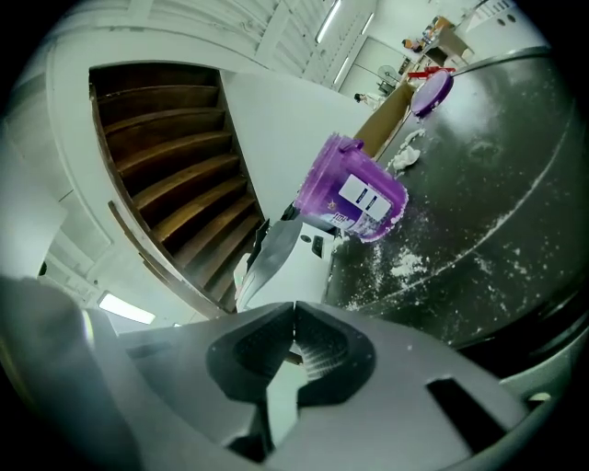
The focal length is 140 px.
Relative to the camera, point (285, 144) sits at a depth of 1279 mm.
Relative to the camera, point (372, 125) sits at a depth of 651 mm.
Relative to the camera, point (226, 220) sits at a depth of 1386 mm.
